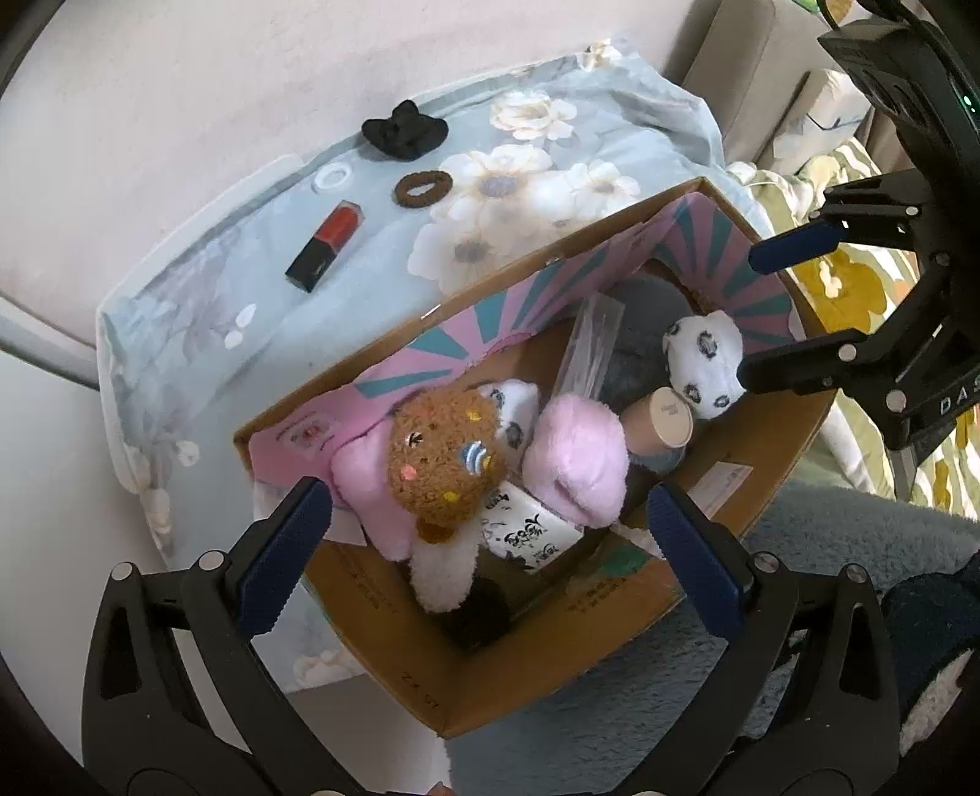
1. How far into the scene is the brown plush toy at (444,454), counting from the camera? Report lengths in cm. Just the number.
19.1
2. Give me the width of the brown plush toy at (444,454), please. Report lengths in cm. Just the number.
6.2
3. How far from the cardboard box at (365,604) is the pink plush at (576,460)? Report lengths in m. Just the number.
0.125
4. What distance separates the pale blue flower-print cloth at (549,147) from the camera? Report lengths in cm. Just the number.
31.9
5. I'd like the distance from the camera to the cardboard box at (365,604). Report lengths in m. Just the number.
0.151
